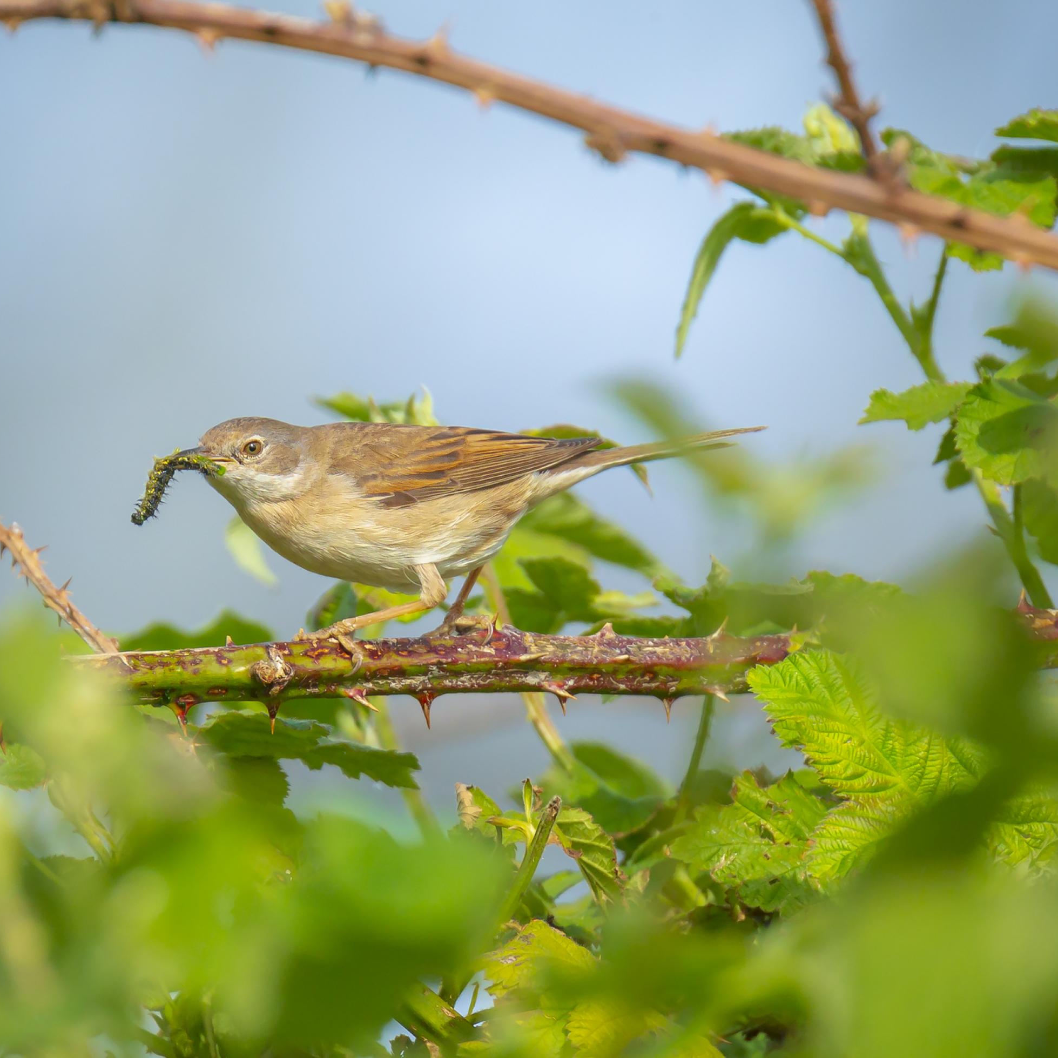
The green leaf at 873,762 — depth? 35.0 cm
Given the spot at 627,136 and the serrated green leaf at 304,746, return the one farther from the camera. The serrated green leaf at 304,746
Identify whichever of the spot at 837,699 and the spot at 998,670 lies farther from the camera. The spot at 837,699
